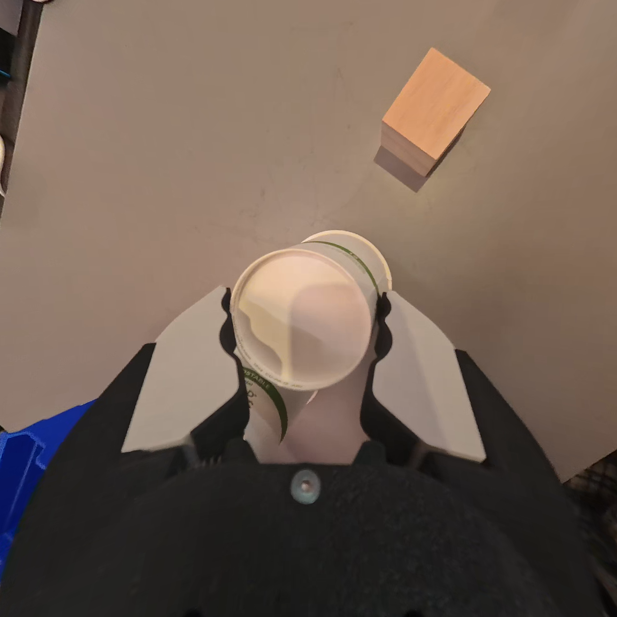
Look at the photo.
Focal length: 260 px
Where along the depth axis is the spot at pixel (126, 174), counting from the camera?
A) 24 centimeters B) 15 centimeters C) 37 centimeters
A

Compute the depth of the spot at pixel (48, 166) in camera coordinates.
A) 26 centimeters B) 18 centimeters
A

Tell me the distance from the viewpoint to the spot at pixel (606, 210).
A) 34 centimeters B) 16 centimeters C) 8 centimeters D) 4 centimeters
B

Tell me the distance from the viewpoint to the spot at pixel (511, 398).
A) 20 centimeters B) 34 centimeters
A

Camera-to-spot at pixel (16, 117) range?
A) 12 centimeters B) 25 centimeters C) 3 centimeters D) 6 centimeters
B

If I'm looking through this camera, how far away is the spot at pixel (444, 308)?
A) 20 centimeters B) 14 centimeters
A

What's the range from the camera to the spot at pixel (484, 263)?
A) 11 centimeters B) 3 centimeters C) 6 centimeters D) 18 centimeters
D

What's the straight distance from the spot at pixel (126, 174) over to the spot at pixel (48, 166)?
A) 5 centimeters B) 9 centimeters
B

